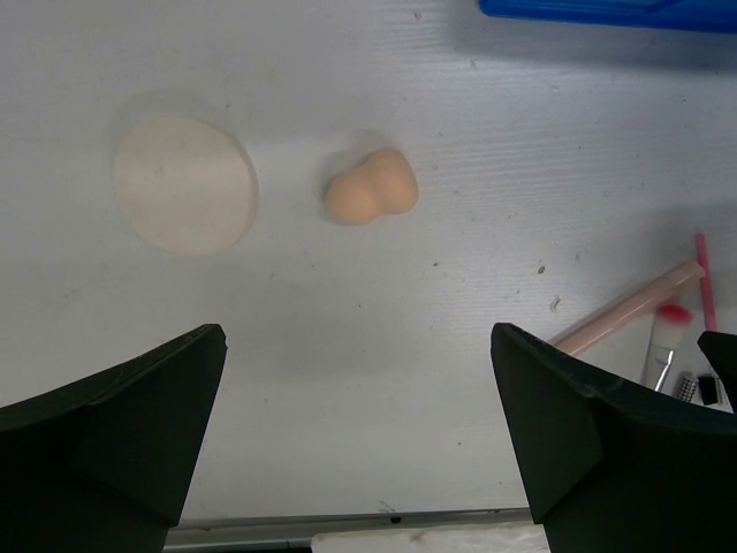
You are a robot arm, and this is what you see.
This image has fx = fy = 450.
Q: Determine whether point <156, 536> is positioned at a distance of less than 2 in from the camera.
A: Nope.
Q: Calculate the distance from point <33, 216> to point <130, 30>.
A: Close to 5.4 in.
Q: Estimate the true distance between point <595, 245> and point <152, 114>.
A: Looks like 11.4 in.
Q: Guess how far point <152, 114> is from the lens.
A: The depth is 10.6 in.
Q: How far does the camera sit from point <33, 216>?
A: Roughly 11.6 in.
